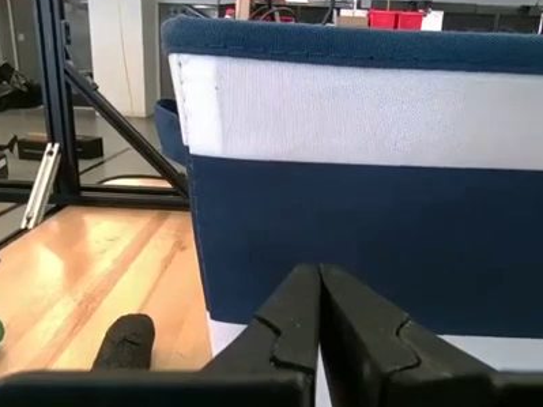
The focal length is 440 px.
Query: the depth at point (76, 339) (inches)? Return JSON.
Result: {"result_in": 16.2}
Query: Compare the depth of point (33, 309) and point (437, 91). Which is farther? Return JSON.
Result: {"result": "point (33, 309)"}
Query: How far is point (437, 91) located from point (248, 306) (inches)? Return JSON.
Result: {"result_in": 3.6}
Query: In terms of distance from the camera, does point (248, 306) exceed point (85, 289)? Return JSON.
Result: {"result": false}
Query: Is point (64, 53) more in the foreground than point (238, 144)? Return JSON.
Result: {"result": false}
